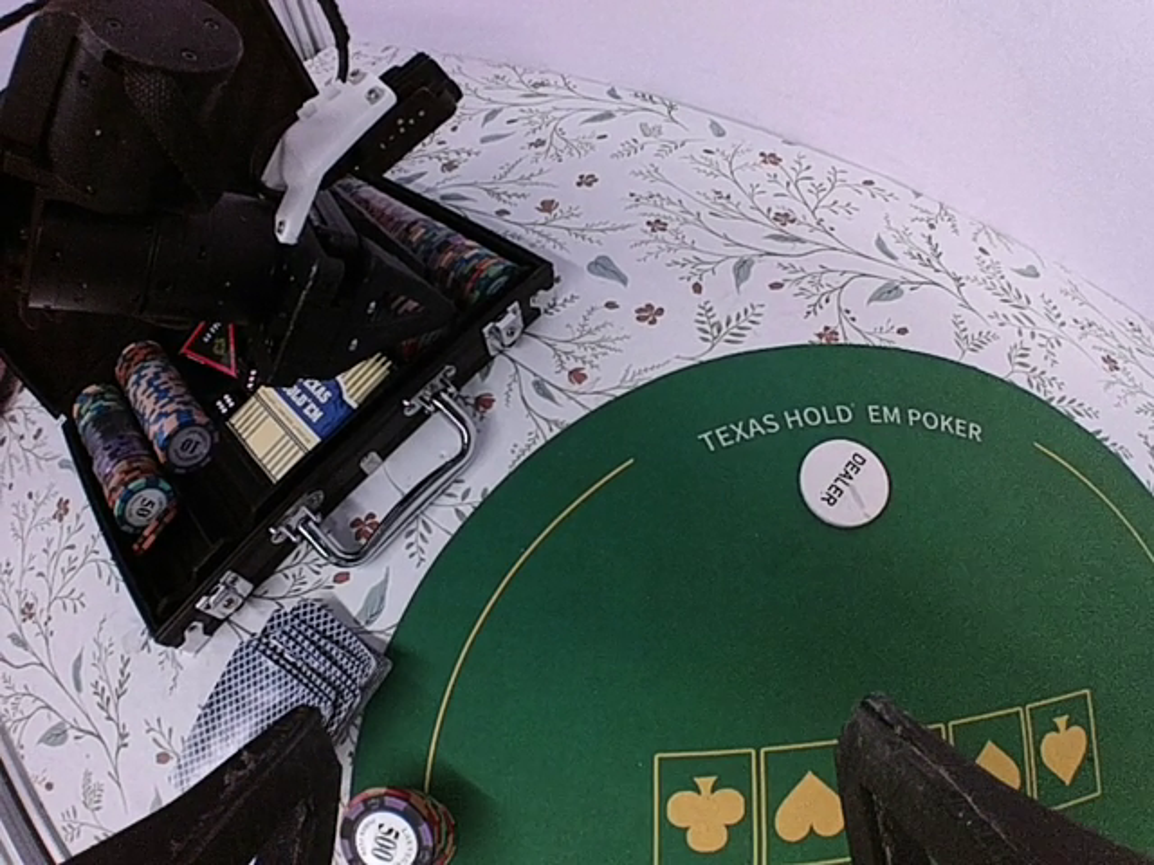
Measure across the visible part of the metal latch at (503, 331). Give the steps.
Actual size ≈ 2.6 cm
Opposite edges: (487, 346), (522, 316)
Apparent size = √((522 - 487)² + (346 - 316)²) = 46 px
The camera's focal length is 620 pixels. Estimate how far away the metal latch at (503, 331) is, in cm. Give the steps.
Depth = focal length × actual size / apparent size = 620 × 2.6 / 46 = 35.0 cm
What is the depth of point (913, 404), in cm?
30.8
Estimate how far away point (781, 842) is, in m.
0.206
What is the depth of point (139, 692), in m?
0.257
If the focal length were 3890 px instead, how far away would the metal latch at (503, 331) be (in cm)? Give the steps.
Depth = focal length × actual size / apparent size = 3890 × 2.6 / 46 = 219.9 cm
